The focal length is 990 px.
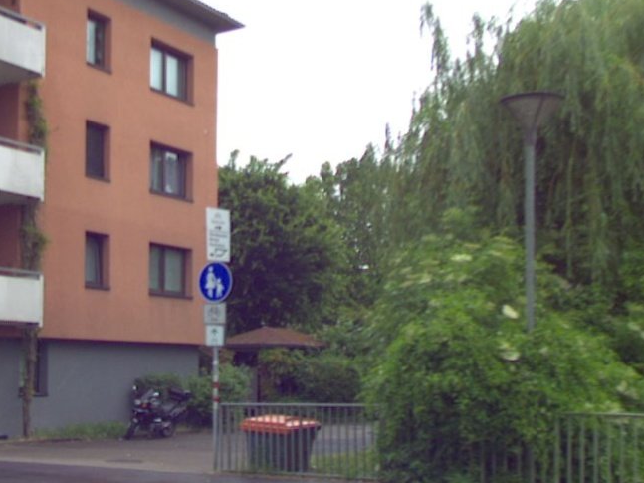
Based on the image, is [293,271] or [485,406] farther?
[293,271]

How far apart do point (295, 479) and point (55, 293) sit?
451 inches

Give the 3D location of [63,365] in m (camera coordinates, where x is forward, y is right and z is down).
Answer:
(23.67, -6.33, 2.94)

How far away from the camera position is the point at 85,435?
22.6 m

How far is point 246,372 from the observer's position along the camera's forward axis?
1389 inches

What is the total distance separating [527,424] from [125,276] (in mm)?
16597

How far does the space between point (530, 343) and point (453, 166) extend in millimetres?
3255

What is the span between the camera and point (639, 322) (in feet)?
41.8

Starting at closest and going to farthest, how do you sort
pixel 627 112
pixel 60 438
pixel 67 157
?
pixel 627 112, pixel 60 438, pixel 67 157

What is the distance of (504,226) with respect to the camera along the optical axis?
14.0 metres

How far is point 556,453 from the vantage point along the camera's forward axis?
1072 cm

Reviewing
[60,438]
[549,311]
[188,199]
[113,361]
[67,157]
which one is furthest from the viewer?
[188,199]

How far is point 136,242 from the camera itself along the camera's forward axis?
26.2m

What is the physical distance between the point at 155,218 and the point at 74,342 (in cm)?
478

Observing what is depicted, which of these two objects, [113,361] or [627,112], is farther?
[113,361]

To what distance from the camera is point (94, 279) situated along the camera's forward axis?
25148 millimetres

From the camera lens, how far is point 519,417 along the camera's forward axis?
10748 mm

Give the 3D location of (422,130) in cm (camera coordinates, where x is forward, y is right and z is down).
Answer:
(1655, 150, -166)

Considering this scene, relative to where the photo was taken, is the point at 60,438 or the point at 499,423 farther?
the point at 60,438

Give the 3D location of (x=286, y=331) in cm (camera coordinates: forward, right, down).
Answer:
(4112, -150, 355)

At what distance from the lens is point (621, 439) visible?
11.0m

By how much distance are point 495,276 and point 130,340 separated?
607 inches

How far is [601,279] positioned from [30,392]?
13.2 meters
